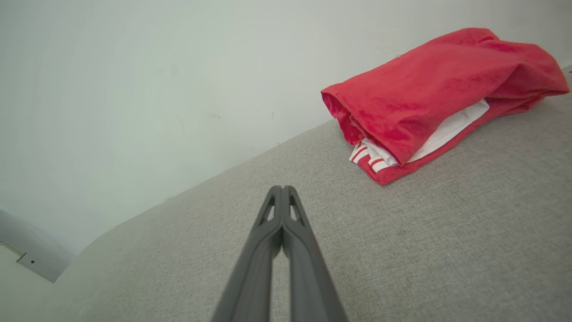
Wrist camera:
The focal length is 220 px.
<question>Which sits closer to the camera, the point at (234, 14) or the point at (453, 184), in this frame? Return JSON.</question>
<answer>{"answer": "point at (453, 184)"}</answer>
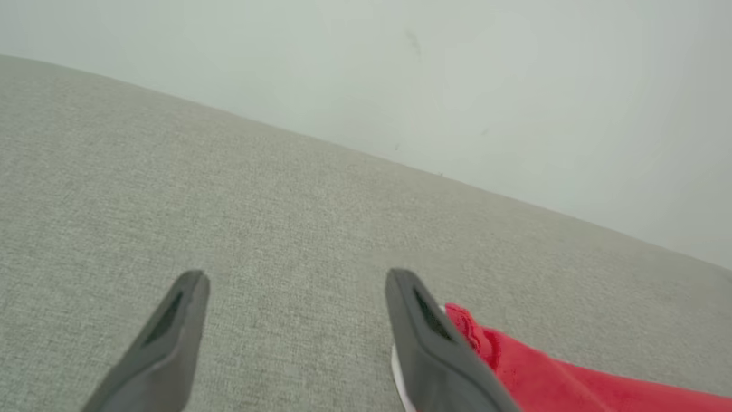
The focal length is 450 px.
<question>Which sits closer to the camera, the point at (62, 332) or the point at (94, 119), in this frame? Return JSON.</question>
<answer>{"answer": "point at (62, 332)"}</answer>
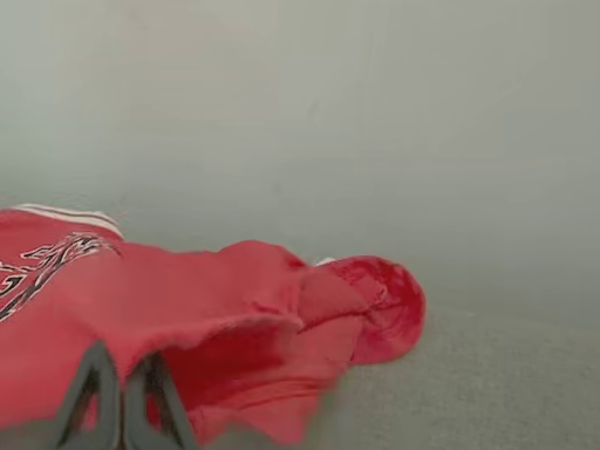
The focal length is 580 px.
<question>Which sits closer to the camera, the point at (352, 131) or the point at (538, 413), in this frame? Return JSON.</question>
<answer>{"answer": "point at (538, 413)"}</answer>
